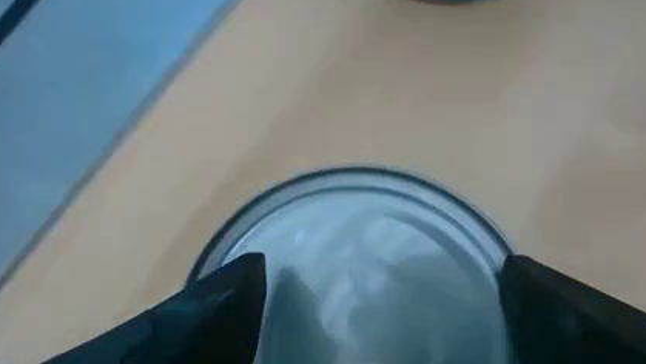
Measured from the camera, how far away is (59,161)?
1.012m

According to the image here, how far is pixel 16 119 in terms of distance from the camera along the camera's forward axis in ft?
3.480

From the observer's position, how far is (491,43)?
158 millimetres

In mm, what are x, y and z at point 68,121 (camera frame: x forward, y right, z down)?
(1032, -518, -124)

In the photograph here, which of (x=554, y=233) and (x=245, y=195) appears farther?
(x=245, y=195)

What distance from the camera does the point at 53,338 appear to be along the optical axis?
15.8 centimetres

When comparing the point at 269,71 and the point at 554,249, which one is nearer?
the point at 554,249

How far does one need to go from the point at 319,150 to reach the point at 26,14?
1225 millimetres

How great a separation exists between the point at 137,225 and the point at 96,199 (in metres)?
0.019

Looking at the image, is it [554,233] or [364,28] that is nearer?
[554,233]

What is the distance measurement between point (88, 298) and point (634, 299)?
0.527 ft

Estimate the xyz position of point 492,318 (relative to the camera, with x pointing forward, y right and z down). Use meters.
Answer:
(0.106, 0.037, 0.029)

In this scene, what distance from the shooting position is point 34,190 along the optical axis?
1.007 m

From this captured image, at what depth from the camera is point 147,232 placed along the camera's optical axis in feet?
0.531

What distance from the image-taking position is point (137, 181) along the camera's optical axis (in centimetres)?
16.8

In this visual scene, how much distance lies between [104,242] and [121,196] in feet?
0.052

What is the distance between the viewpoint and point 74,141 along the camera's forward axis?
1.017 metres

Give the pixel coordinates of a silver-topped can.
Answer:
(366, 313)
